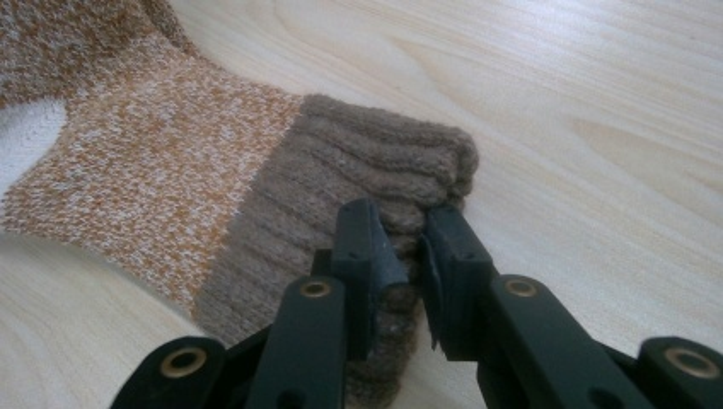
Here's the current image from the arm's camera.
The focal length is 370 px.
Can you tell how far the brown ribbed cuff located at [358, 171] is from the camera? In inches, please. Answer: 4.3 inches
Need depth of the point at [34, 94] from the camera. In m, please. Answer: 0.170 meters
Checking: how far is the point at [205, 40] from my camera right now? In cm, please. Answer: 17.9 centimeters
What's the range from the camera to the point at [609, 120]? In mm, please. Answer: 148 millimeters
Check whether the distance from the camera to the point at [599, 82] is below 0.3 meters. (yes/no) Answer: yes
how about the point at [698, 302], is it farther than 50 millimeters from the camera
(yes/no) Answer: yes
